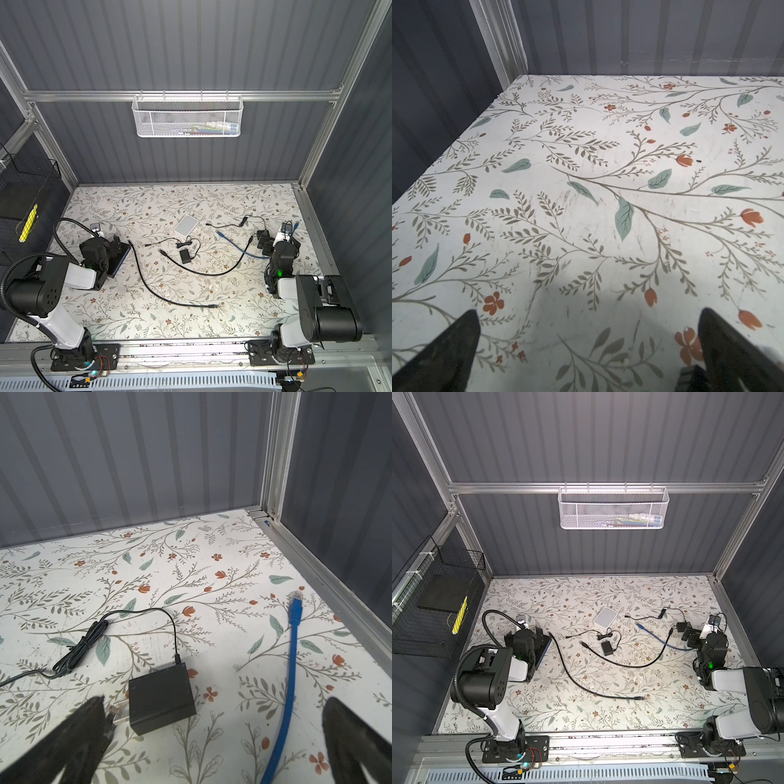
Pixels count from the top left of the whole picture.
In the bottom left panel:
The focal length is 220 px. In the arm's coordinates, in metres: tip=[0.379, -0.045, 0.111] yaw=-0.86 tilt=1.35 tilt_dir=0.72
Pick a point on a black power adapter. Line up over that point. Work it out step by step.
Black power adapter: pixel (161, 698)
Going straight down, the gripper lands at: (214, 773)
Gap right in the picture ≈ -0.041 m
Gap up in the picture ≈ 0.039 m
Picture right, in the arm's axes = (cos(yaw), sin(yaw)) = (cos(-0.86), sin(-0.86)) = (0.652, -0.758)
Picture up, in the arm's axes = (-sin(yaw), cos(yaw)) = (0.758, 0.652)
Move = gap right · picture right + gap up · picture up = -0.041 · (0.652, -0.758) + 0.039 · (0.758, 0.652) = (0.003, 0.057) m
Goal = tip + move = (0.379, -0.045) + (0.003, 0.057) = (0.382, 0.012) m
Length of the move = √(0.003² + 0.057²) = 0.057 m
Lined up to begin with (within 0.02 m)? 0.057 ≥ 0.02, so no
